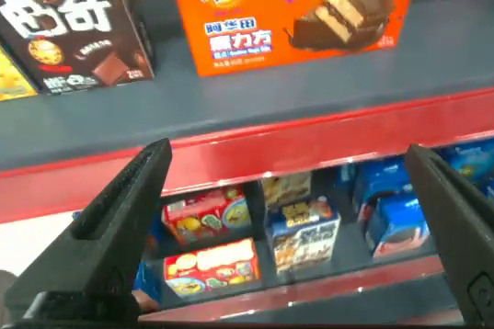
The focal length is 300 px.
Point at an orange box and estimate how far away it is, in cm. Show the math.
Position in the image: (248, 35)
Edges: (188, 38), (398, 38)
Span in pixels = 398 - 188 = 210 px
Real span ≈ 16.2 cm
Depth = focal length · real span / span in pixels = 300 · 16.2 / 210 = 23.1 cm
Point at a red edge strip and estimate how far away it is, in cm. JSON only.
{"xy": [359, 134], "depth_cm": 21.7}
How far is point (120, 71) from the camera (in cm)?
23.5
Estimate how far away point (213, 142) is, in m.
0.206
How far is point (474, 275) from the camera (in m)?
0.081
